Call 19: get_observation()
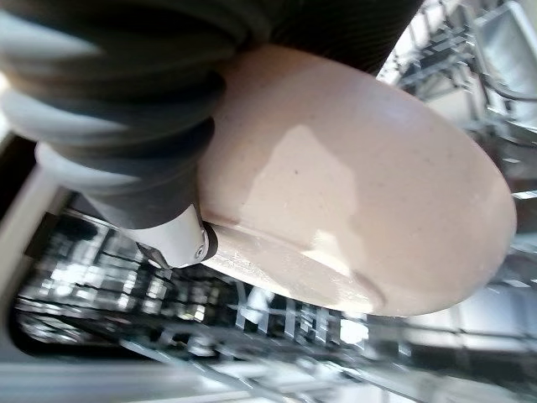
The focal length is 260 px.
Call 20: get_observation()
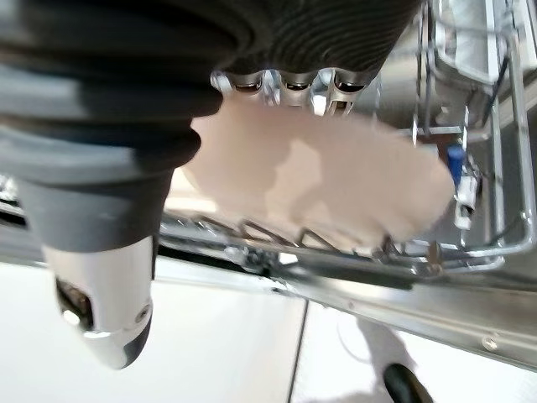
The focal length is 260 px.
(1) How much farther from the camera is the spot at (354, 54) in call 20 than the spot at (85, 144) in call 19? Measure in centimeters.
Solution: 2.4
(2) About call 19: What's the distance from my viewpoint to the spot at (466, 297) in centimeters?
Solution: 10.3
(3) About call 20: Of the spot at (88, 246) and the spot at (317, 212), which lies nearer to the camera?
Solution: spot at (88, 246)
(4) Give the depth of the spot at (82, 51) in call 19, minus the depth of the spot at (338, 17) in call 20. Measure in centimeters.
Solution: -2.2
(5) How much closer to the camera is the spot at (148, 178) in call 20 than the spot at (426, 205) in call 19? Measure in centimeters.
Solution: 2.1
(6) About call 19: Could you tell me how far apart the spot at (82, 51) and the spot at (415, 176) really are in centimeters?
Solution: 8.5
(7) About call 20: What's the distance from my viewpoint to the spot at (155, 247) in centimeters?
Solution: 8.2
